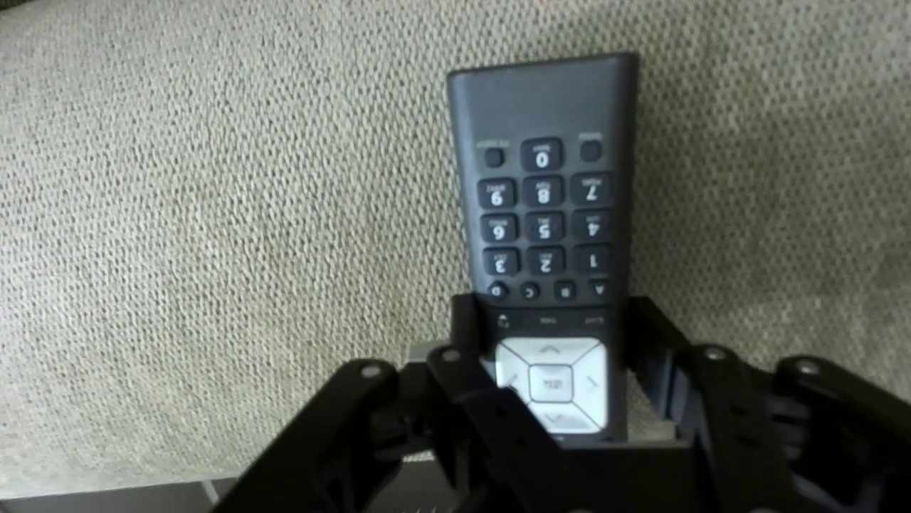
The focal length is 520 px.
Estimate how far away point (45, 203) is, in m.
0.20
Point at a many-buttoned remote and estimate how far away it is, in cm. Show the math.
Pixel: (542, 112)
Endpoints: (469, 256), (628, 246)
Apparent span = √((628 - 469)² + (256 - 246)²) = 159 px
True span ≈ 4.3 cm
Depth = focal length × true span / apparent span = 520 × 4.3 / 159 = 14.1 cm
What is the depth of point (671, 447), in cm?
9.6
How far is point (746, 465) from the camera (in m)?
0.08
